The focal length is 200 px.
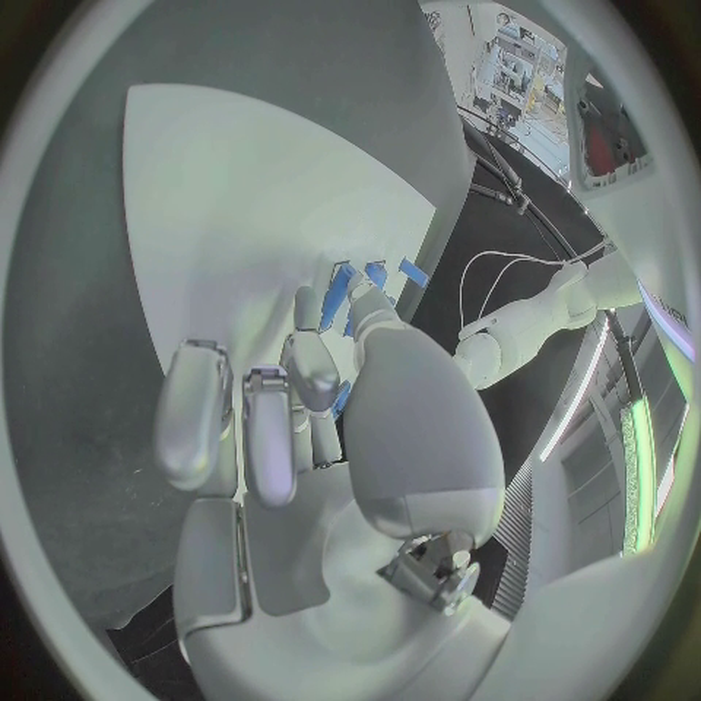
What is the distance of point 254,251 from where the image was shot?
0.294 ft

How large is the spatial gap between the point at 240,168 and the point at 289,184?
0.029 meters

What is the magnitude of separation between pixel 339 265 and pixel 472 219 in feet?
2.255

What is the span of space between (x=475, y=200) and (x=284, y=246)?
29.97 inches

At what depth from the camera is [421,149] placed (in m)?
0.165

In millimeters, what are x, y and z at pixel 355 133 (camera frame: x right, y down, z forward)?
(8, -111, 97)

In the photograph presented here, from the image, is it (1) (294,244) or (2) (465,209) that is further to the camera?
(2) (465,209)

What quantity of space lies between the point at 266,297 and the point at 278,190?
0.050 meters

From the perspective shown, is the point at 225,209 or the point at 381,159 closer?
the point at 225,209

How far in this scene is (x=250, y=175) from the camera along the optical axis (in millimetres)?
67

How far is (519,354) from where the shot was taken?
29.4 centimetres

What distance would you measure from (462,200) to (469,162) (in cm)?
12.5

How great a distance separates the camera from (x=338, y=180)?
4.24 inches

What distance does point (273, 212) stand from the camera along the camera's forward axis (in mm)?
87

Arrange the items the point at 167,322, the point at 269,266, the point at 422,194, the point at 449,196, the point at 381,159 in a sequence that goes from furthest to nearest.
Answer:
the point at 449,196
the point at 422,194
the point at 381,159
the point at 269,266
the point at 167,322

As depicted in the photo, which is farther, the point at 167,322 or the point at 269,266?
the point at 269,266

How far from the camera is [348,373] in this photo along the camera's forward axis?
34.5 cm

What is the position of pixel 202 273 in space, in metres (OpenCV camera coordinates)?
(-0.063, -0.027, 0.072)

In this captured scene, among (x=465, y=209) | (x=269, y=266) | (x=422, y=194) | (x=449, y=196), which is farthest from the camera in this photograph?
(x=465, y=209)

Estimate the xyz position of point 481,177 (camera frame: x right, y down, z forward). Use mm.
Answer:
(491, -492, 495)

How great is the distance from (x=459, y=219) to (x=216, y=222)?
0.773 metres

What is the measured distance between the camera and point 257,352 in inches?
5.04

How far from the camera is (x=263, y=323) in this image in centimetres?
12.0
